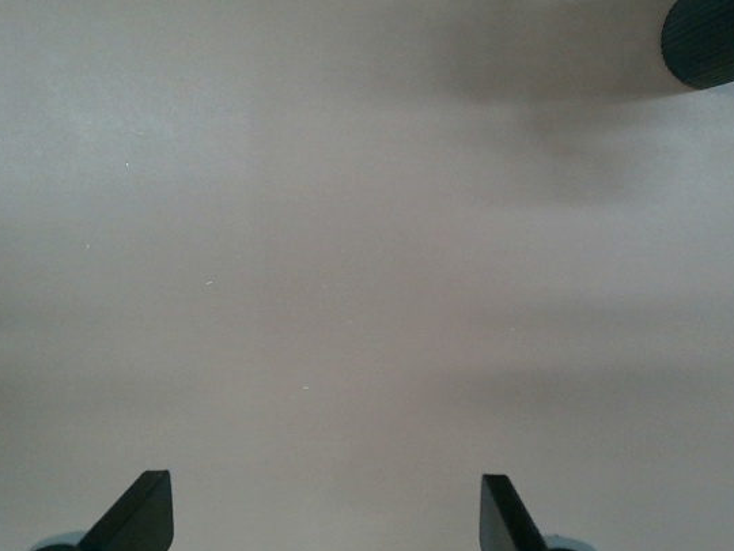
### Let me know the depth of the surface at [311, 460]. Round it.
58 centimetres.

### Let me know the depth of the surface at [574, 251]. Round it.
55 centimetres.

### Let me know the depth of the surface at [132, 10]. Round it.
51 centimetres.

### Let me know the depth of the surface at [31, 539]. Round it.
60 centimetres.

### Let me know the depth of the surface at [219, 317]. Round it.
56 centimetres.

